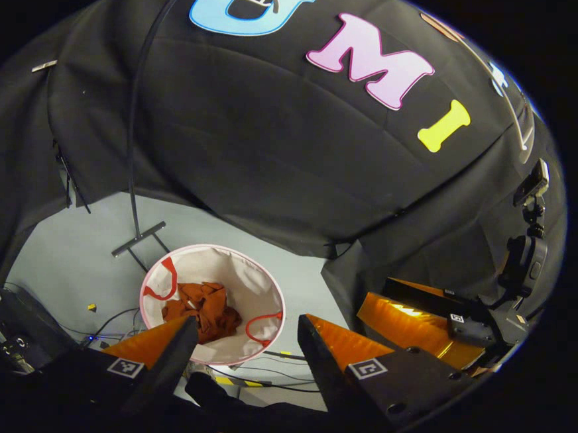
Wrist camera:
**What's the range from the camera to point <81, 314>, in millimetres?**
That's 490 millimetres.

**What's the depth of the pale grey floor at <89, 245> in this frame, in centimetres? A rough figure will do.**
It's roughly 71 centimetres from the lens.

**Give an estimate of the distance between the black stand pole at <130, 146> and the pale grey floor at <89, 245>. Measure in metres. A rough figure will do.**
I'd say 0.75 metres.

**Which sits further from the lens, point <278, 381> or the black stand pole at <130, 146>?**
The more distant is point <278, 381>.

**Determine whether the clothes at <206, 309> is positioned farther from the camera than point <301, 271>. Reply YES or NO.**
NO

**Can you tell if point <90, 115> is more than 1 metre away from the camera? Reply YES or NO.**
NO

